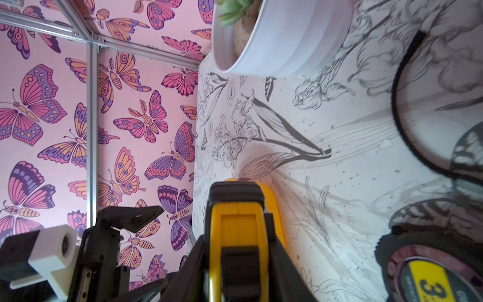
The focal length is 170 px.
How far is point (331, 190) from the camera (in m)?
0.192
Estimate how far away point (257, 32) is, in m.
0.130
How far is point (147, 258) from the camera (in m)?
0.801
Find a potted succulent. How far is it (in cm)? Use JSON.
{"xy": [275, 38], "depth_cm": 13.9}
